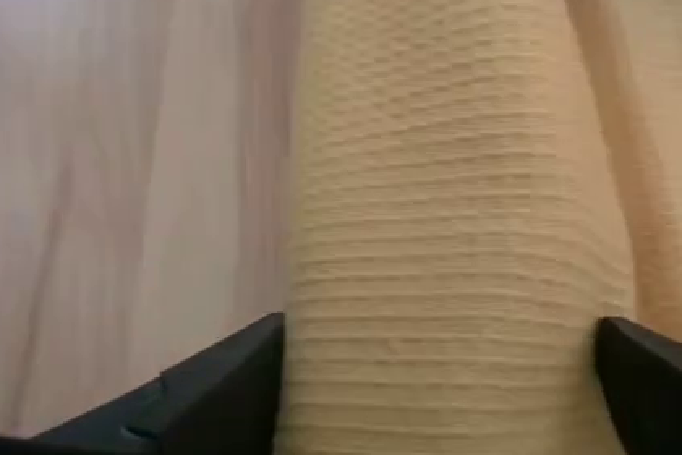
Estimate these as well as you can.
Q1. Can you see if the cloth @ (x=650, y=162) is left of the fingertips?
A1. no

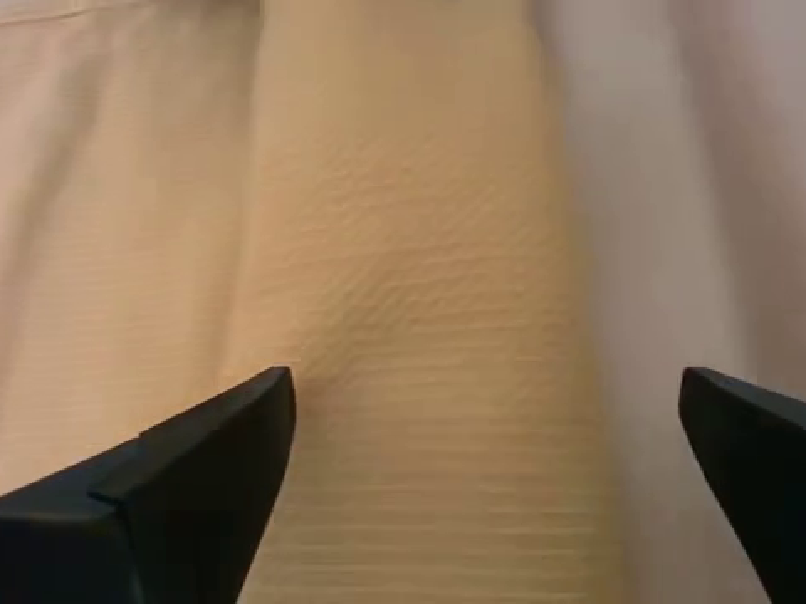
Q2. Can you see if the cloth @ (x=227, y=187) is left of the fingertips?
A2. yes

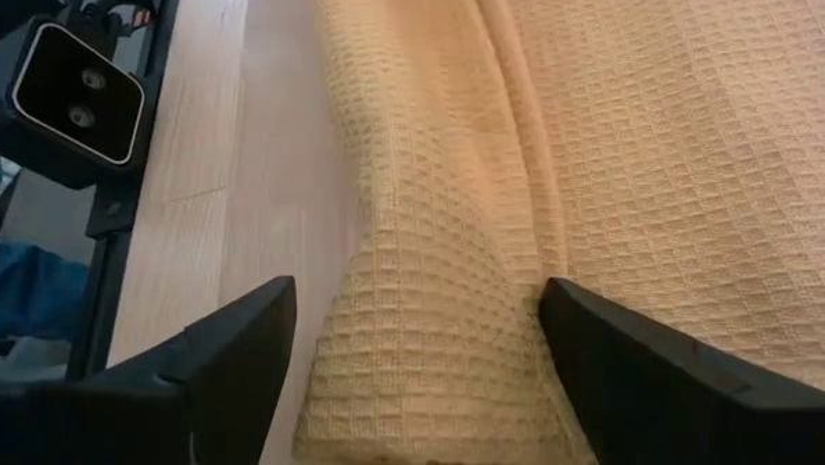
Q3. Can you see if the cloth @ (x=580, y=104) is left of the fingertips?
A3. no

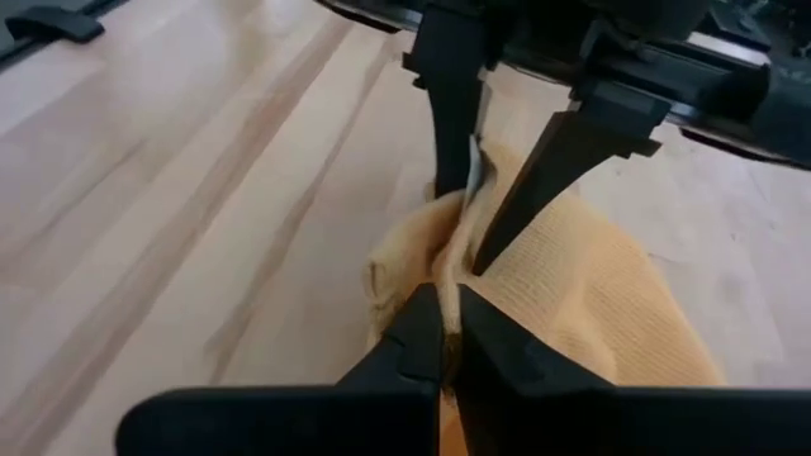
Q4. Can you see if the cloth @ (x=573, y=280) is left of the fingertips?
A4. no

